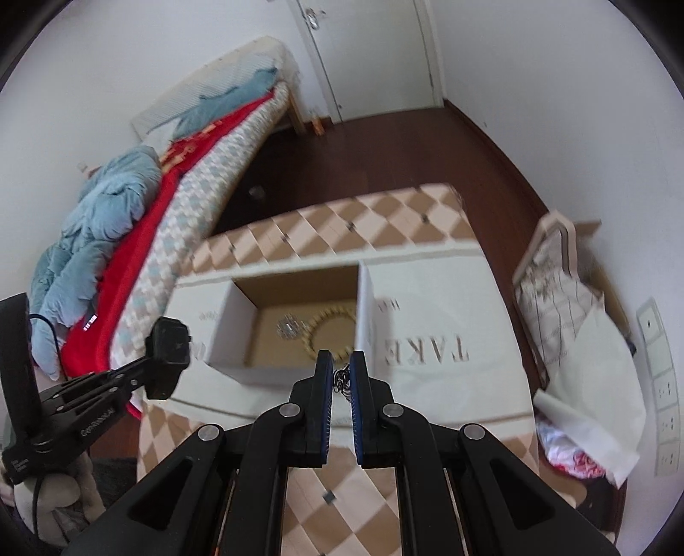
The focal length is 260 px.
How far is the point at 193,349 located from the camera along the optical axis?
372mm

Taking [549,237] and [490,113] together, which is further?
[490,113]

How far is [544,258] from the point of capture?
48.6cm

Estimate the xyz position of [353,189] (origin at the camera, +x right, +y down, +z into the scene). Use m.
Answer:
(0.066, -0.500, 1.237)

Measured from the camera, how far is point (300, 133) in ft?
6.188

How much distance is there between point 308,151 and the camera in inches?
64.66

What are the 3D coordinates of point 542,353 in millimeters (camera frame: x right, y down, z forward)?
(476, 147, 473)

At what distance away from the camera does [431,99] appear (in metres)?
1.611

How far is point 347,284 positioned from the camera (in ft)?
1.042

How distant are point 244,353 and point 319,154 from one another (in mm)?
1579

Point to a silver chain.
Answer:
(340, 379)

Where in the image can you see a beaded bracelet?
(331, 319)

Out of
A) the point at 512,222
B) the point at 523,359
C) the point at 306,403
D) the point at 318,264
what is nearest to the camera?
the point at 306,403

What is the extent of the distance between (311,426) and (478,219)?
42.90 inches

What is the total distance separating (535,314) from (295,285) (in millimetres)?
535

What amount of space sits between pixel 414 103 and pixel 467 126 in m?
0.567

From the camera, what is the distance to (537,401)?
0.424 metres

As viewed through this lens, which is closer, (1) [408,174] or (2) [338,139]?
(1) [408,174]

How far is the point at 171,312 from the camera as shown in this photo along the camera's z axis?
439mm
